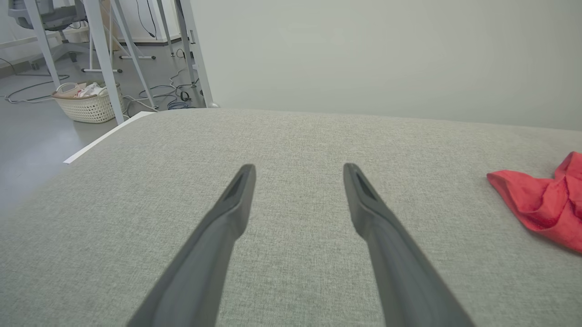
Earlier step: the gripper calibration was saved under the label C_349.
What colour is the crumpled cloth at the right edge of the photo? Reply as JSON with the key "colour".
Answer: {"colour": "red"}
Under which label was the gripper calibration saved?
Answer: The gripper calibration was saved under the label C_349.
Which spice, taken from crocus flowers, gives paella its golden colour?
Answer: Saffron
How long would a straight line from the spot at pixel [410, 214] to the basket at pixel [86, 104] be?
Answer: About 139.5 cm
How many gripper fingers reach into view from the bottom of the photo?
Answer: Two gripper fingers reach into view.
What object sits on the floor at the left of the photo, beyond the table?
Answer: It is a light-coloured basket with some things in it.
